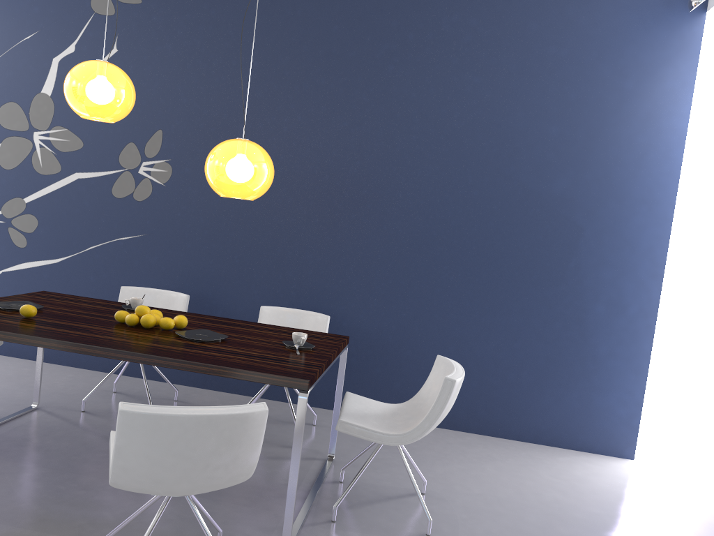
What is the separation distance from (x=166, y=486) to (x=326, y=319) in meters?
2.27

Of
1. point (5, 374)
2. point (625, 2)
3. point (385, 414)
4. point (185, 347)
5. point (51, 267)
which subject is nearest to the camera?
point (185, 347)

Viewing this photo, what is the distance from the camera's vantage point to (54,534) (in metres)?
2.65

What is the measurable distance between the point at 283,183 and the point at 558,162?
2.04 metres

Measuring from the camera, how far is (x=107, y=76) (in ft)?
10.4

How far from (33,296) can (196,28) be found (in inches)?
93.4

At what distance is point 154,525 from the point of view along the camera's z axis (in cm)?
227

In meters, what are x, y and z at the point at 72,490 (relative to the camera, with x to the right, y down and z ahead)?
(-1.40, 1.10, 3.05)

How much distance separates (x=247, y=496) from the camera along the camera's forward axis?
3.22 metres

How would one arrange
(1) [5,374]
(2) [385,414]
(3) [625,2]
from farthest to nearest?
1. (1) [5,374]
2. (3) [625,2]
3. (2) [385,414]

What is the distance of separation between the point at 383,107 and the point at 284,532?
10.1 ft

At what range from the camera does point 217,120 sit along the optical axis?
481cm

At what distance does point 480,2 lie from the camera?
4.48 m

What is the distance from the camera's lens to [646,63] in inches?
171

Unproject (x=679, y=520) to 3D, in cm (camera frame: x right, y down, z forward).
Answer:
(187, 146, 358)

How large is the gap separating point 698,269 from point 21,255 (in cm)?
533

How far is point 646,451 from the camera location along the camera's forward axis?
4.76 m

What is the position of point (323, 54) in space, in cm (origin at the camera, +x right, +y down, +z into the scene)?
(-25, -160, 466)

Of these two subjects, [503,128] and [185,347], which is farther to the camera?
[503,128]

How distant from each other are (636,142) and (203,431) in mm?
3696

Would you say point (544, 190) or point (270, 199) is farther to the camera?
point (270, 199)

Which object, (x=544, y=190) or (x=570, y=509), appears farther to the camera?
(x=544, y=190)

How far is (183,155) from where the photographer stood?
486 cm
